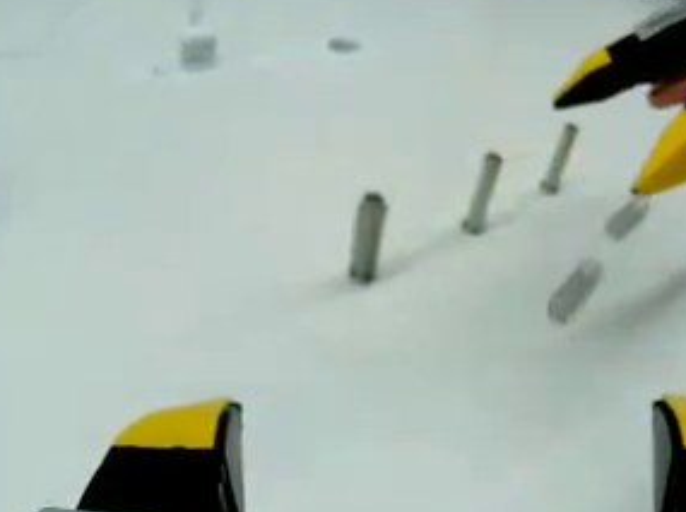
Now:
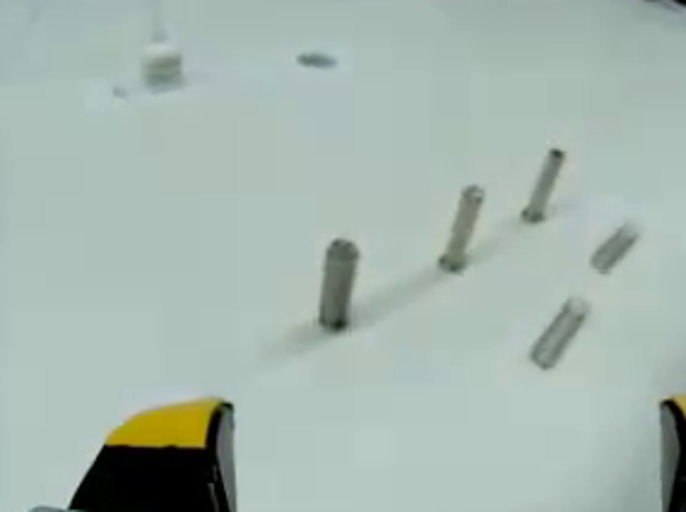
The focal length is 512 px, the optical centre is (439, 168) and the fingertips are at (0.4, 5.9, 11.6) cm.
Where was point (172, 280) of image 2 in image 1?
[206, 239]
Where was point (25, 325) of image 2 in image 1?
[62, 283]
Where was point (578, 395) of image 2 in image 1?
[597, 360]
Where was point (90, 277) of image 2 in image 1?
[127, 238]
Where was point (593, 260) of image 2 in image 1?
[607, 227]
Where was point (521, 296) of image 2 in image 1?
[539, 258]
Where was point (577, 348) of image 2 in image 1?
[595, 309]
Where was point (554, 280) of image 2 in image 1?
[571, 244]
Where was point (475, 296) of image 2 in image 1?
[495, 257]
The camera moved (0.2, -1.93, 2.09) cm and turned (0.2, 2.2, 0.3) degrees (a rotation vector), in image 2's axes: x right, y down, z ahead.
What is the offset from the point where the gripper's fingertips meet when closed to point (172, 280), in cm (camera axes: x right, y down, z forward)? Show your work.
Same point in image 1: (206, 239)
Lens distortion: too large to triangulate
Depth by eye ≈ 25.5 cm
Right of the camera ≈ -15.0 cm
Down from the camera ≈ 6.3 cm
Offset = (right, down, depth) - fingertips = (-15.0, 6.3, 25.5) - (0.4, 5.9, 11.6) = (-15.4, 0.4, 13.9) cm
If I closed now, would that point be between the fingertips? no
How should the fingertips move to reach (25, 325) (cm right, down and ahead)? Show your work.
Same point in image 1: (62, 283)
Lens distortion: too large to triangulate
Depth by eye ≈ 19.6 cm
Right of the camera ≈ -22.0 cm
Down from the camera ≈ 8.3 cm
Offset = (right, down, depth) - fingertips = (-22.0, 8.3, 19.6) - (0.4, 5.9, 11.6) = (-22.4, 2.4, 8.0) cm
If I closed now, would that point be between the fingertips? no
